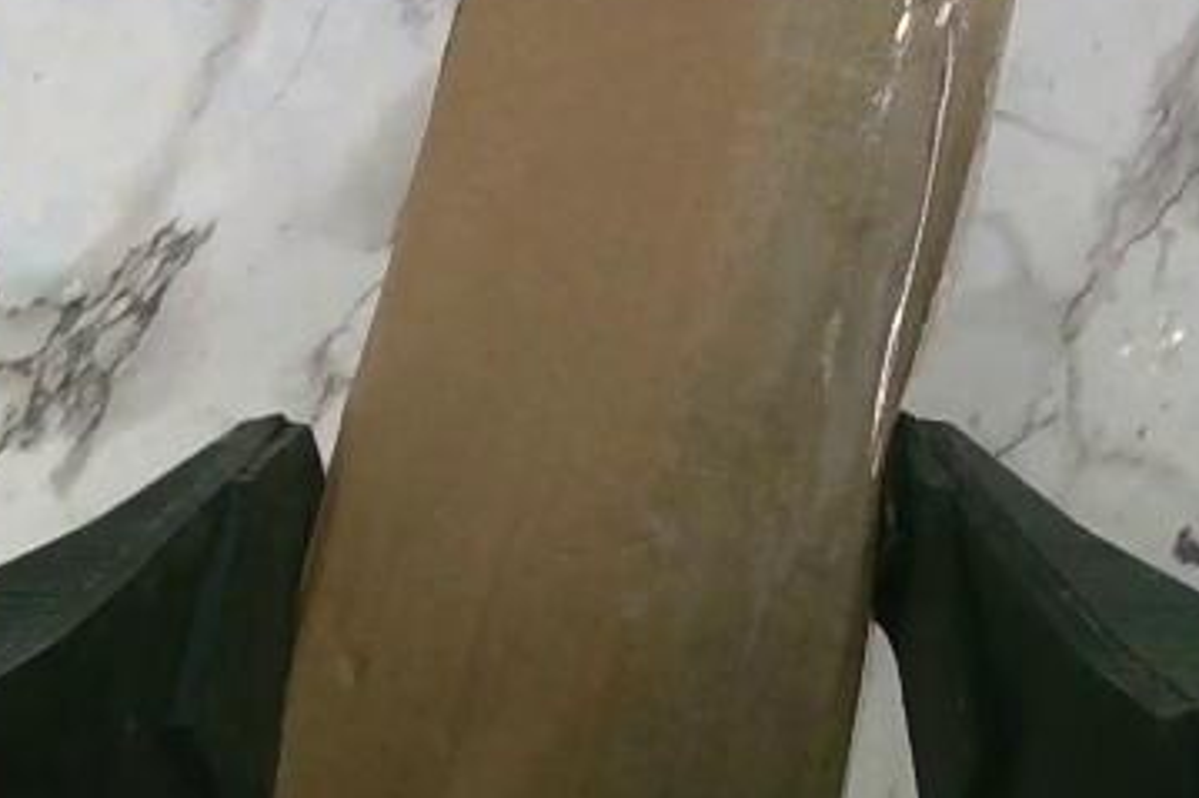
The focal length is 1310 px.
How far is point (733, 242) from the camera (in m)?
0.141
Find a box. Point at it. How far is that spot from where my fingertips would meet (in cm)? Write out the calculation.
Where the fingertips would meet: at (599, 452), depth ~ 14.9 cm
Box: at (586, 612), depth ~ 13.3 cm
Forward = object depth - fingertip depth = 13.3 - 14.9 = -1.6 cm
Right of the fingertips ~ -0.1 cm
Down from the fingertips ~ 1.4 cm
Total distance = sqrt(forward**2 + right**2 + down**2) = sqrt((-1.6)**2 + (-0.1)**2 + 1.4**2) = 2.1 cm
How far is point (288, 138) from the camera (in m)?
0.336
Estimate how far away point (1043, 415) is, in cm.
32.6
